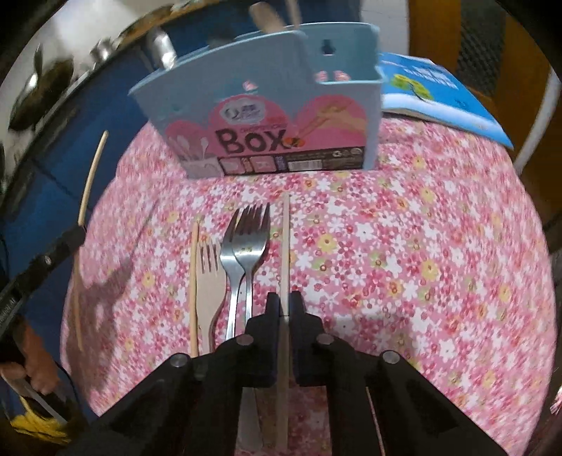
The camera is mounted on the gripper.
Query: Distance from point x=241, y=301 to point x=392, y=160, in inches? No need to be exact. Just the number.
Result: 7
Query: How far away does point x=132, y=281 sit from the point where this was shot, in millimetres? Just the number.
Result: 161
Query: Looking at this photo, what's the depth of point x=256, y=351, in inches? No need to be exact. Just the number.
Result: 3
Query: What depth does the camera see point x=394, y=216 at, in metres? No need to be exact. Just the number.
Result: 0.13
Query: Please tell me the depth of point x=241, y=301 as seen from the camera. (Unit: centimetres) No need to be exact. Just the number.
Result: 13
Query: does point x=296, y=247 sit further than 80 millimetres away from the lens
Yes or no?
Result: yes
